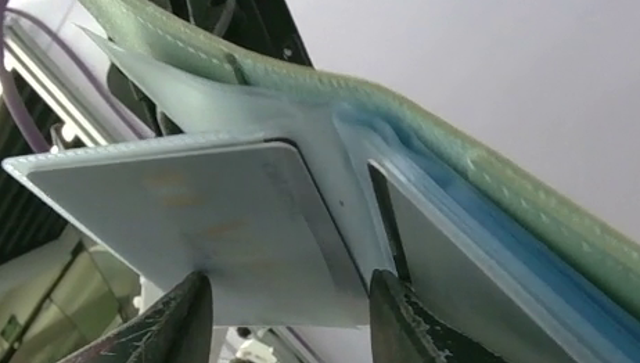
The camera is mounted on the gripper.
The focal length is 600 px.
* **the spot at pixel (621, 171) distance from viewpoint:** 22.3 inches.
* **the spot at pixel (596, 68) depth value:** 21.8 inches.
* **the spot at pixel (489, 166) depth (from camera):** 3.6 inches.
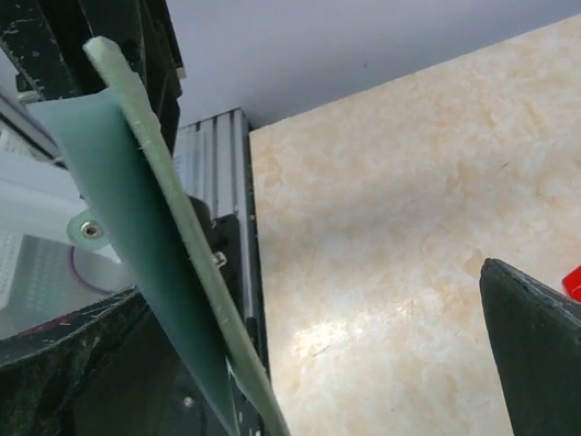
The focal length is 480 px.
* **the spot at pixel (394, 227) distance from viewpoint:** 21.5 inches.
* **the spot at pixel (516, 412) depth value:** 4.5 inches.
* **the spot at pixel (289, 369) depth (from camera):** 19.9 inches.
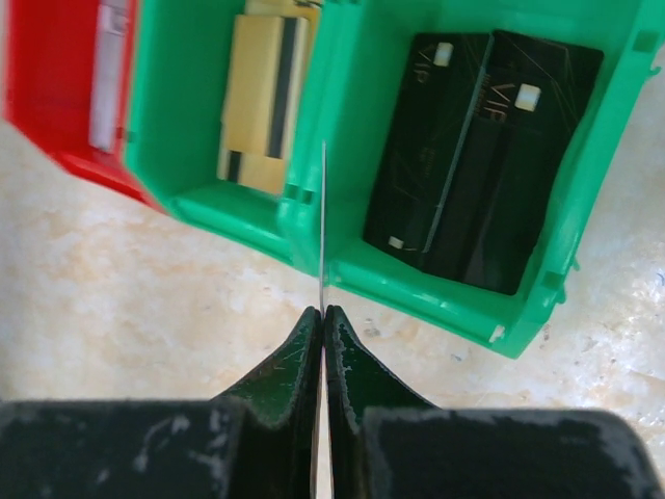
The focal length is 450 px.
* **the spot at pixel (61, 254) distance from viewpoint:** 17.0 inches.
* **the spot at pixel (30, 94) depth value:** 12.3 inches.
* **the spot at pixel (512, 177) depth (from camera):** 8.9 inches.
